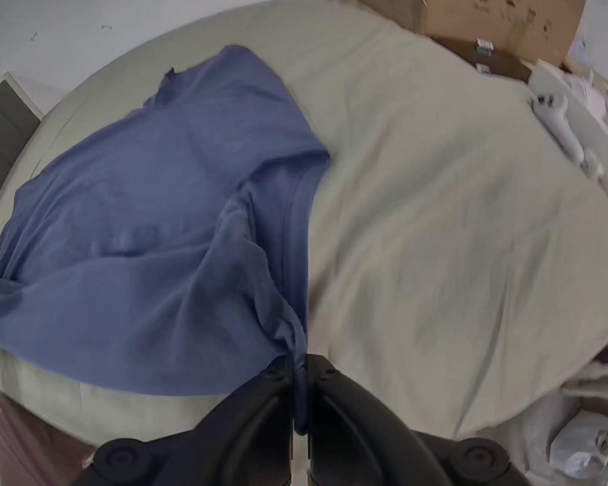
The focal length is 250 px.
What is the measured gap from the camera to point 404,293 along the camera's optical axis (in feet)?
0.494

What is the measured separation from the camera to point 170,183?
21.6 cm

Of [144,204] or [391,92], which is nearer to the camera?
[144,204]

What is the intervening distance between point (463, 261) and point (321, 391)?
142 mm

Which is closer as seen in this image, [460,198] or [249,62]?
[460,198]

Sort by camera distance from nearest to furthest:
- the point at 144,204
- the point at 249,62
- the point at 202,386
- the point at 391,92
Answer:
1. the point at 202,386
2. the point at 144,204
3. the point at 391,92
4. the point at 249,62

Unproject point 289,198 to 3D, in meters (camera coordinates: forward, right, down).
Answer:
(0.189, -0.011, -0.034)

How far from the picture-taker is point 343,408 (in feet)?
0.209

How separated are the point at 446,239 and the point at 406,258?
3.7 cm

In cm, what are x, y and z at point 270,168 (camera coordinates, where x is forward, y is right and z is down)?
(20.2, -2.8, -6.3)

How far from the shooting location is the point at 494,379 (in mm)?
117

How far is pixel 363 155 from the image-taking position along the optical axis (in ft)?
0.673

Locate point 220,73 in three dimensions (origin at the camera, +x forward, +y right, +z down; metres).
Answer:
(0.298, -0.121, -0.251)

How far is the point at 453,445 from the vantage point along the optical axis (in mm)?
44

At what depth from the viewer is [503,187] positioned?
0.180 m

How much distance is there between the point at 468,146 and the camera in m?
0.204

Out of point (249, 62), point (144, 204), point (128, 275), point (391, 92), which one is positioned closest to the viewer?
point (128, 275)

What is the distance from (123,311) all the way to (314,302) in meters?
0.157

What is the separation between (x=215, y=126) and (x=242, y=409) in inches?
10.34

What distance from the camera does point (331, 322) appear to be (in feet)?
0.486

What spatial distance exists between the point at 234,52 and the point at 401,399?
486 mm

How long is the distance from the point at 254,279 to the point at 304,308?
38 mm

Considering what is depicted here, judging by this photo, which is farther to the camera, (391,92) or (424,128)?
(391,92)
